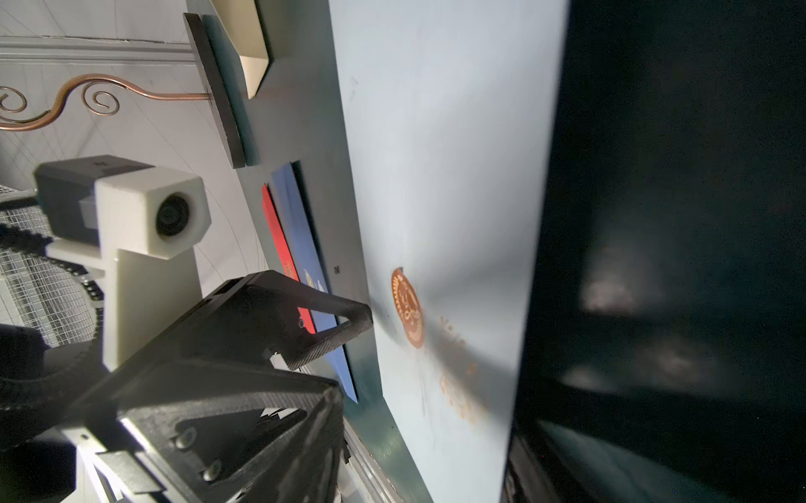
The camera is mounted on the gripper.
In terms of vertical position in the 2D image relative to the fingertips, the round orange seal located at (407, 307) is further up.
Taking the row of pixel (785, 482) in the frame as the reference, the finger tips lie above it.
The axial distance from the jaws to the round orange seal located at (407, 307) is 3.7 centimeters.
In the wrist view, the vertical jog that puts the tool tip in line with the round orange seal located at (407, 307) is 1.1 centimeters up.
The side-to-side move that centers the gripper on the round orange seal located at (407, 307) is 0.2 centimeters left.
